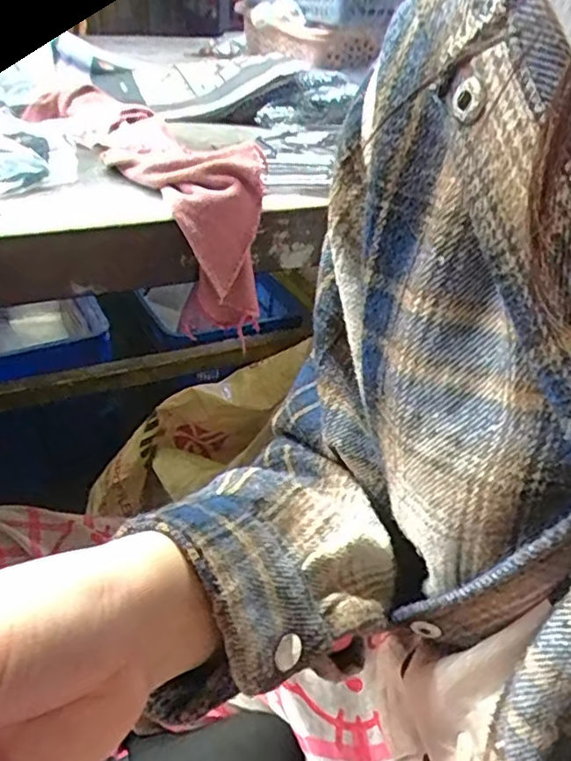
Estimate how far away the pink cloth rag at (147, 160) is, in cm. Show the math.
Edges: (54, 84), (240, 334)
True span ~ 25.9 cm
Span in the image = sqrt((240 - 54)**2 + (334 - 84)**2) = 312 px
Focal length ~ 610 px
Depth = focal length * true span / span in the image = 610 * 25.9 / 312 = 50.6 cm
